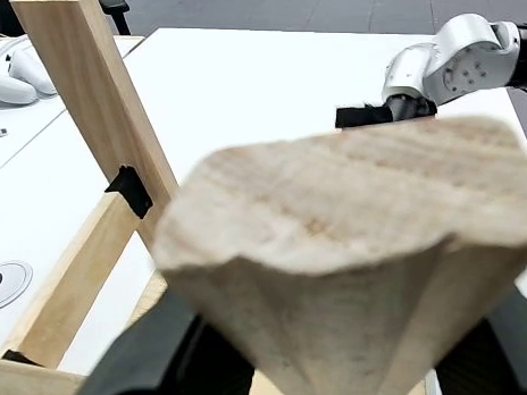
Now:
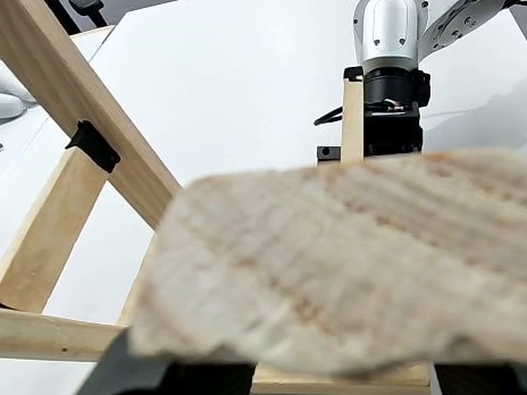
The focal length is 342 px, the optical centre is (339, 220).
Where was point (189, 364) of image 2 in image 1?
on the gripper
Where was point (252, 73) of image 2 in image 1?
[272, 115]
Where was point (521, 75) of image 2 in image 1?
hidden
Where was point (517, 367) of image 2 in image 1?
on the gripper
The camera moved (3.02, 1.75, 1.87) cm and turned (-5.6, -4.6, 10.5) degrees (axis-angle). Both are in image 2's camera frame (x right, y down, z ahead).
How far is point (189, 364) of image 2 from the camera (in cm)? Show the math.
In image 1: it moves with the camera, so can't triangulate
Estimated depth ≈ 5.5 cm
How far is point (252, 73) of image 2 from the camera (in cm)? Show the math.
In image 1: (272, 115)
Lens distortion: small
Without the rotation = (272, 115) rotated by (5.6, 4.6, -10.5) degrees = (277, 91)
Parallax in x = 277 - 252 = 25 px
Pixels from centre = 277 - 339 = -62 px
Depth = (focal length * move right - pixels from centre * move ahead) / parallax = (342 * 3.02 - (-62) * 1.87) / 25 = (1032.84 - (-115.94)) / 25 = 1148.78 / 25 = 46.0 cm
